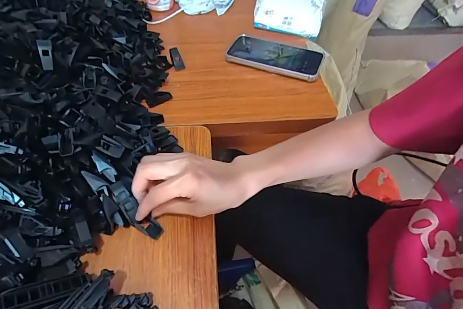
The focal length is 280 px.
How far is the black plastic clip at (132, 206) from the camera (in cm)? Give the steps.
Opposite edges: (115, 182), (155, 239)
Actual size parallel to the image plane ≈ 8.1 cm
Apparent size = √((155 - 115)² + (239 - 182)²) = 70 px
Distance from the camera = focal length × actual size / apparent size = 280 × 8.1 / 70 = 32.4 cm
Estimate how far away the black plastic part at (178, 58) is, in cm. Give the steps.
Opposite edges: (171, 47), (181, 70)
Actual size parallel to the image plane ≈ 4.4 cm
Apparent size = √((181 - 171)² + (70 - 47)²) = 25 px
Distance from the camera = focal length × actual size / apparent size = 280 × 4.4 / 25 = 49.3 cm
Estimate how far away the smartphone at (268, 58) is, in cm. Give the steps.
Opposite edges: (230, 45), (320, 68)
Actual size parallel to the image plane ≈ 16.9 cm
Apparent size = √((320 - 230)² + (68 - 45)²) = 93 px
Distance from the camera = focal length × actual size / apparent size = 280 × 16.9 / 93 = 50.9 cm
